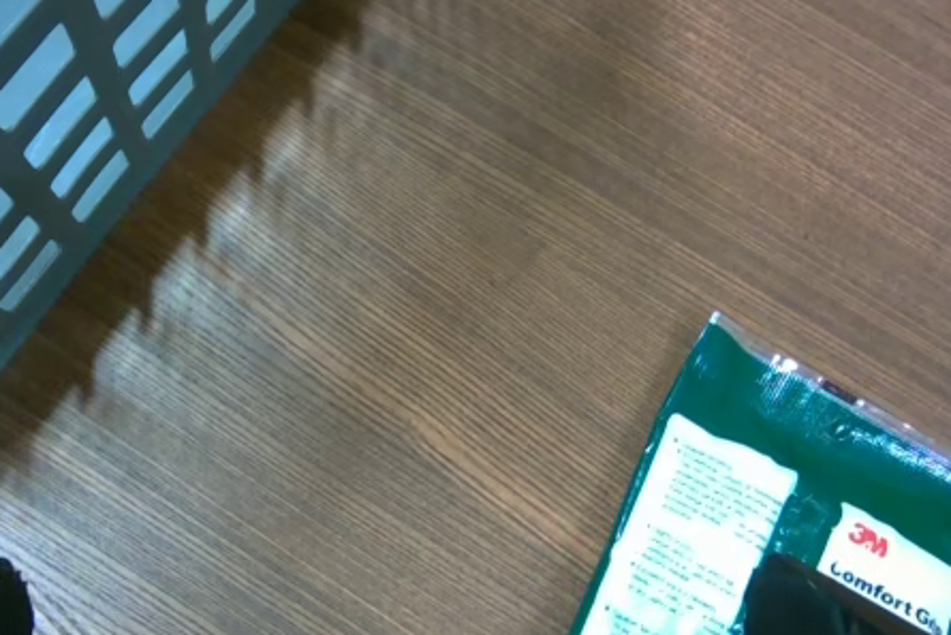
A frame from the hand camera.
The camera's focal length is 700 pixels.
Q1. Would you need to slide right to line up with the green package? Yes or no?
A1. Yes

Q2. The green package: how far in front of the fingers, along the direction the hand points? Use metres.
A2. Approx. 0.147 metres

